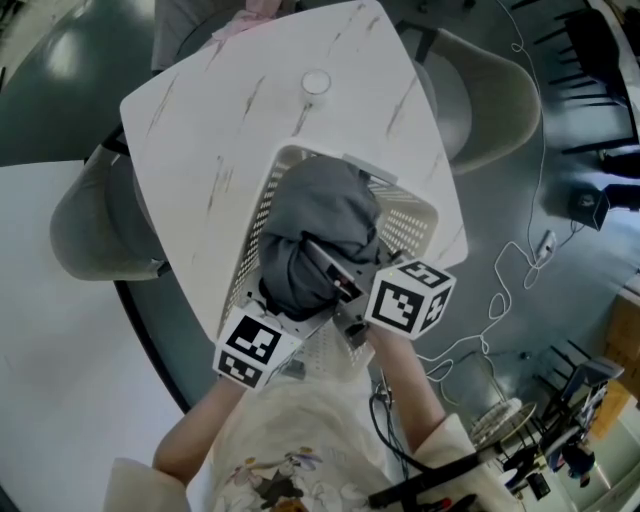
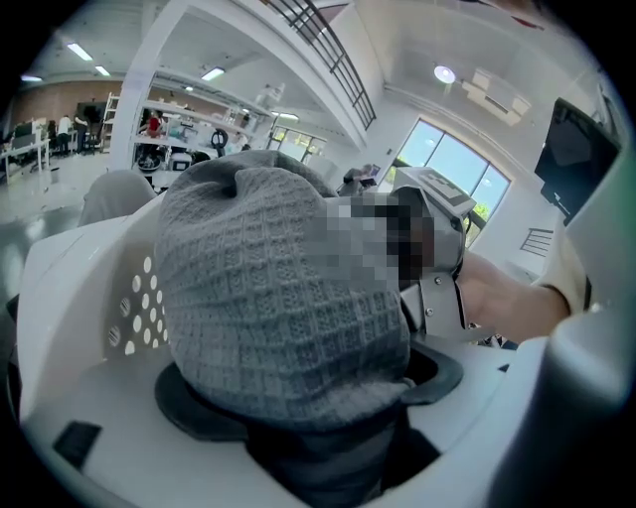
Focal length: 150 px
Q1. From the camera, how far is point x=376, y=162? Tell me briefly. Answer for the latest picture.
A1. About 4.16 m.

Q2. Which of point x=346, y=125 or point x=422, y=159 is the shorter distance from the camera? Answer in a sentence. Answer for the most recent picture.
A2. Point x=346, y=125 sits closer.

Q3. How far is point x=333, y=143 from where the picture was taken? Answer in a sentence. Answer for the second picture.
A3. Point x=333, y=143 sits about 4.58 m away.

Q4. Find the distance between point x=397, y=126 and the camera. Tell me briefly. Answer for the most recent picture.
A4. 3.56 m.

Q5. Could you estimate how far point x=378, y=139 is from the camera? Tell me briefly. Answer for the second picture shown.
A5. Close to 3.92 m.

